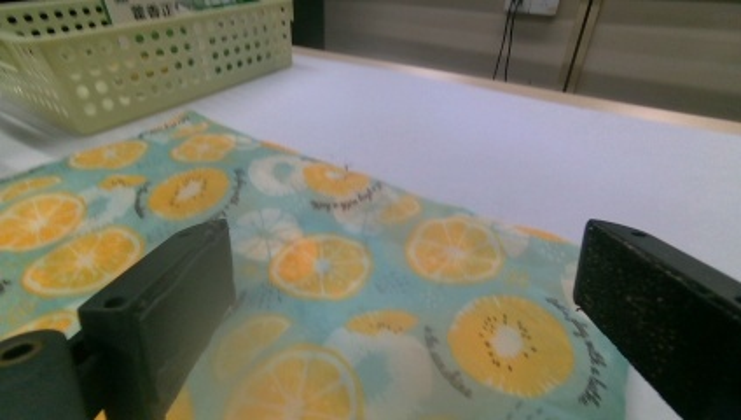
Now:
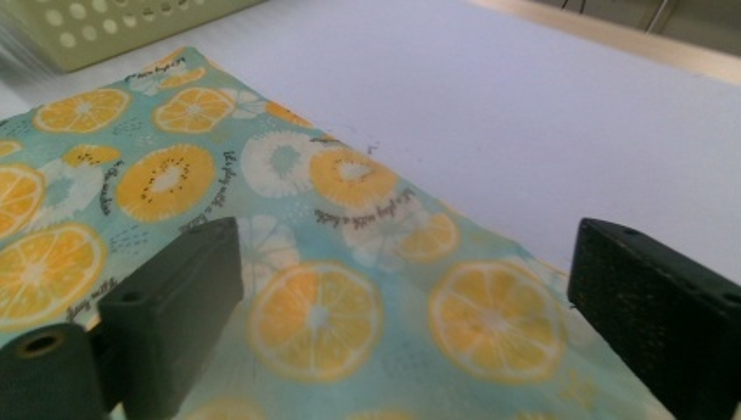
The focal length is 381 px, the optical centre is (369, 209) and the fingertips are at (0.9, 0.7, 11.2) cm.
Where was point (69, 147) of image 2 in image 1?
[102, 178]
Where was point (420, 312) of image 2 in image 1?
[399, 255]
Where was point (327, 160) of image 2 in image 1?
[316, 169]
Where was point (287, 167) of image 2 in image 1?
[286, 175]
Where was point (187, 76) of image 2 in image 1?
[193, 128]
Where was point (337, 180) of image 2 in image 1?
[325, 180]
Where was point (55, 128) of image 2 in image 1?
[88, 167]
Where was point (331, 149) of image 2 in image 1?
[317, 164]
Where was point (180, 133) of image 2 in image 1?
[196, 162]
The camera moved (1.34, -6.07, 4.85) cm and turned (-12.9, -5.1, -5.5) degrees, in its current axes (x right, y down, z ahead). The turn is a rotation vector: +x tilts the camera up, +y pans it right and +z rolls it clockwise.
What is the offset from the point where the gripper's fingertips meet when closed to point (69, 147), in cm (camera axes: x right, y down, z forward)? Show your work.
Match in image 1: (102, 178)
Lens distortion: small
Without the rotation = (102, 178) rotated by (12.9, 5.1, 5.5) degrees = (146, 69)
Parallax in y = 69 - 147 = -78 px
Pixels from centre = 69 - 209 = -140 px
Depth = (focal length * move down - pixels from centre * move ahead) / parallax = (381 * (-6.07) - (-140) * 4.85) / (-78) = (-2312.67 - (-679)) / (-78) = -1633.67 / (-78) = 20.9 cm
Right of the camera ~ -16.7 cm
Down from the camera ~ -3.4 cm
From the fingertips = (right, down, depth) - fingertips = (-16.7, -3.4, 20.9) - (0.9, 0.7, 11.2) = (-17.6, -4.1, 9.7) cm
Between the fingers? no
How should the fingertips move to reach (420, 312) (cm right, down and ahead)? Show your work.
Match in image 1: (399, 255)
Lens distortion: small
Without the rotation = (399, 255) rotated by (12.9, 5.1, 5.5) degrees = (433, 173)
Parallax in y = 173 - 312 = -139 px
Pixels from centre = 173 - 209 = -36 px
Depth = (focal length * move down - pixels from centre * move ahead) / parallax = (381 * (-6.07) - (-36) * 4.85) / (-139) = (-2312.67 - (-174.6)) / (-139) = -2138.07 / (-139) = 15.4 cm
Right of the camera = (x - centre x) * depth / focal length = (420 - 369) * 15.4 / 381 = 2.1 cm
Down from the camera = (y - centre y) * depth / focal length = (312 - 209) * 15.4 / 381 = 4.2 cm
From the fingertips = (right, down, depth) - fingertips = (2.1, 4.2, 15.4) - (0.9, 0.7, 11.2) = (1.2, 3.5, 4.2) cm
Between the fingers? no
